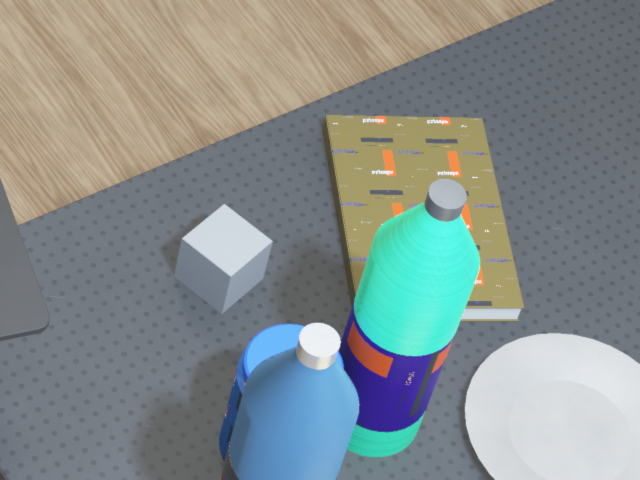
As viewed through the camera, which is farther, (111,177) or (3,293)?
(111,177)

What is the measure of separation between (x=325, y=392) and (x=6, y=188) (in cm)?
144.6

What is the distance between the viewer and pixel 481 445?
6.296 ft

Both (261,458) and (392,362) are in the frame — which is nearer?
(261,458)

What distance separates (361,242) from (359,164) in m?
0.094

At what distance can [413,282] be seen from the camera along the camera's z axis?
172.5 centimetres

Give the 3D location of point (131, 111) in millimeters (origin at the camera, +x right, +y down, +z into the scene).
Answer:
(-265, -181, 3100)

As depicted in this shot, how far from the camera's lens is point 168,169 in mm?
2068

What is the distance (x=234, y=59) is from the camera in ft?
10.484

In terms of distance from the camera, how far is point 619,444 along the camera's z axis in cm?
196.0

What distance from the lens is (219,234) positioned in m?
1.957

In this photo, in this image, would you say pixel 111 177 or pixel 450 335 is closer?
pixel 450 335

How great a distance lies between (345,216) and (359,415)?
0.244m

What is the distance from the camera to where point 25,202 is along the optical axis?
2.968m

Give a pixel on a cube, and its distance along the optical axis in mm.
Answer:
[222, 258], 1941 mm

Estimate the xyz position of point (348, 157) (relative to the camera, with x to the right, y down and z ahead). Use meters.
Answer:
(0.027, -0.078, 2.088)

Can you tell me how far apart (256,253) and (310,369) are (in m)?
0.370

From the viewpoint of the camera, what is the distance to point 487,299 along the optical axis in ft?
6.602
